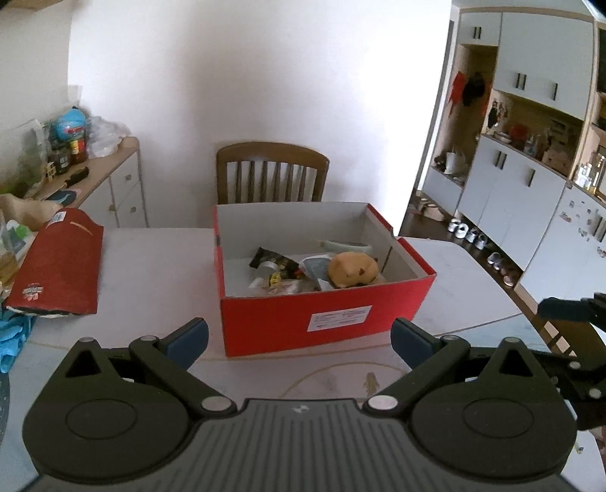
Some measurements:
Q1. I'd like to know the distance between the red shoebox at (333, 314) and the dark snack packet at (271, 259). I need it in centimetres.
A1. roughly 16.0 centimetres

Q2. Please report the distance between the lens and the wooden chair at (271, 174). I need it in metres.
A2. Depth: 1.151 metres.

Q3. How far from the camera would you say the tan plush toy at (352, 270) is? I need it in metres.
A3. The depth is 0.353 metres.

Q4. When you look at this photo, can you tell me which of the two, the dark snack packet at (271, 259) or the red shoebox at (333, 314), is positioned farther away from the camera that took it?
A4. The dark snack packet is farther.

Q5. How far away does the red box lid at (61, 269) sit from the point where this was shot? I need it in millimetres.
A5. The camera is 336 millimetres from the red box lid at (61, 269).

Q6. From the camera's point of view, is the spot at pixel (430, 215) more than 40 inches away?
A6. yes

